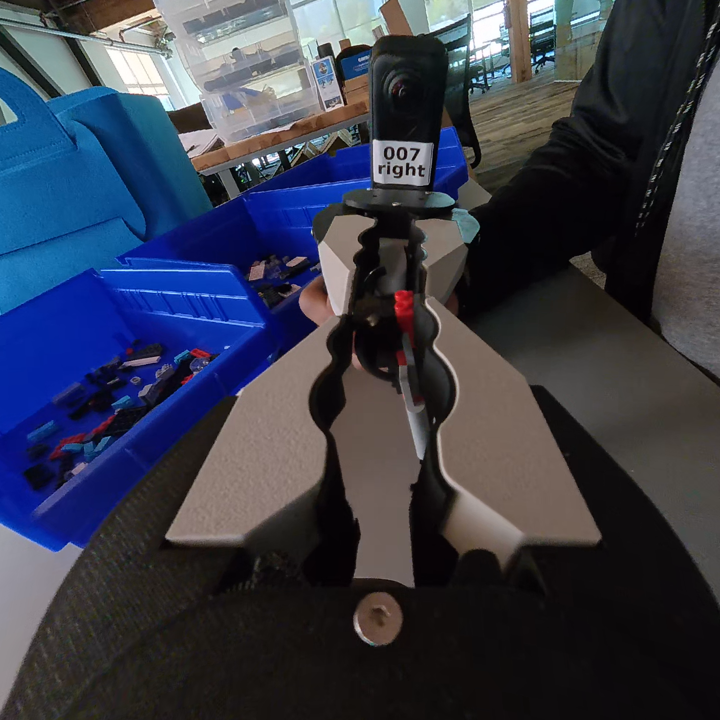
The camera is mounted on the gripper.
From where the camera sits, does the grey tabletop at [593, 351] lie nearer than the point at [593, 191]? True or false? true
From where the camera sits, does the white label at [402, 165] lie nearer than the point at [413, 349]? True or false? false
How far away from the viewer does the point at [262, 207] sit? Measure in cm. 59.1
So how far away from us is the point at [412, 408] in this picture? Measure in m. 0.147
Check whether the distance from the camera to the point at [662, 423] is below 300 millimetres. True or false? true
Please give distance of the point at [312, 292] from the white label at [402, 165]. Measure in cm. 10.3
